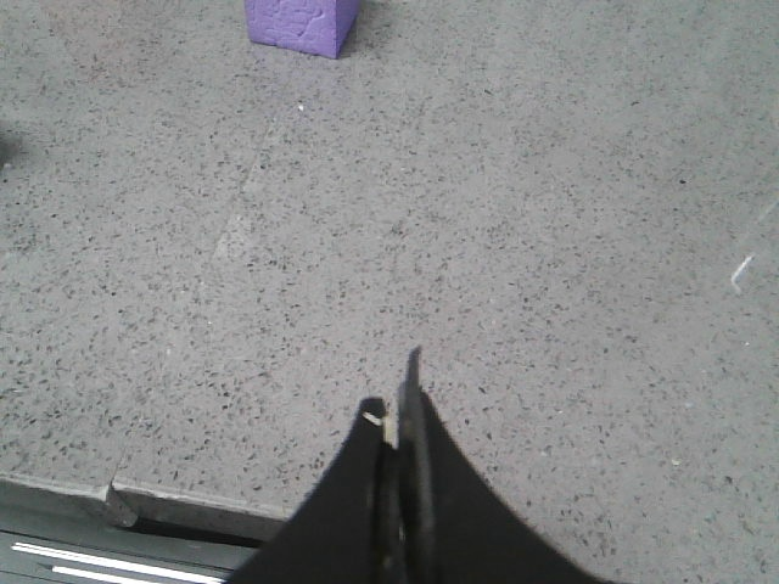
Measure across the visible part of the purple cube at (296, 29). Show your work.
Actual size ≈ 6.4 cm
Endpoints: (248, 29), (348, 29)
Apparent size = 348 - 248 = 100 px
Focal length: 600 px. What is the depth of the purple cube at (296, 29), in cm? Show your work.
Depth = focal length × actual size / apparent size = 600 × 6.4 / 100 = 38.4 cm
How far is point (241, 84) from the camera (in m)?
0.368
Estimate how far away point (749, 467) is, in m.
0.243
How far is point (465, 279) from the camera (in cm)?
29.0
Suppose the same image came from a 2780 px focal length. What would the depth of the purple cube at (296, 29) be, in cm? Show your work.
Depth = focal length × actual size / apparent size = 2780 × 6.4 / 100 = 177.9 cm
